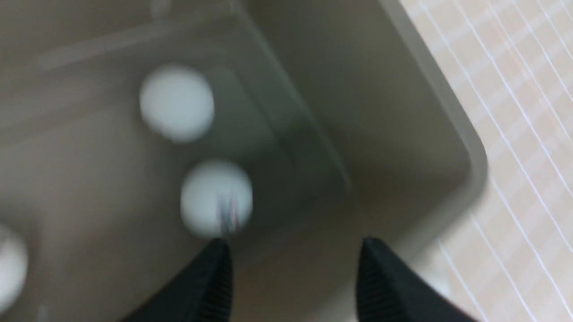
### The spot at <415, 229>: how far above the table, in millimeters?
91

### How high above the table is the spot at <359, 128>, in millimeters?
23

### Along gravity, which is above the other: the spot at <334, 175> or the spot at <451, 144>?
spot at <451, 144>

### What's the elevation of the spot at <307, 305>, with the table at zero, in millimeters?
87

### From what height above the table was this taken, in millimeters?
246

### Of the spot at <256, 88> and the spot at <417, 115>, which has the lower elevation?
spot at <256, 88>

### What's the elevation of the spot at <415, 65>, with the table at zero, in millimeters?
82

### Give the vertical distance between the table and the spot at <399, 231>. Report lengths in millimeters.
88

